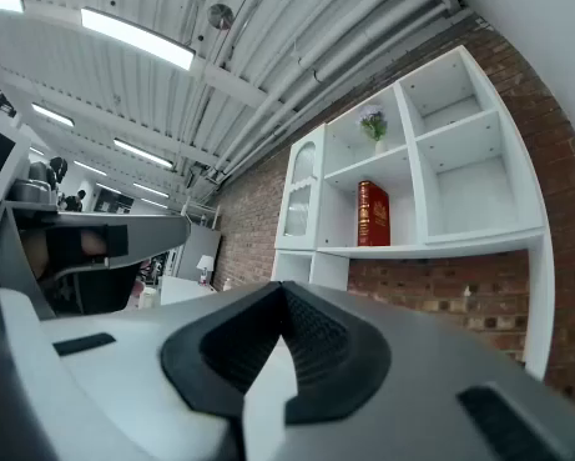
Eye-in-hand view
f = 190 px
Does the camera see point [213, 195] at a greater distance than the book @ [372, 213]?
yep
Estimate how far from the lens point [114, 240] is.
around 8 centimetres
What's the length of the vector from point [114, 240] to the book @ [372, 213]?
around 74 centimetres
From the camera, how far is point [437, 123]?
around 60 centimetres
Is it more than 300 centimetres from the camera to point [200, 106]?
nope
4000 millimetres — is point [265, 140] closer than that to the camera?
yep
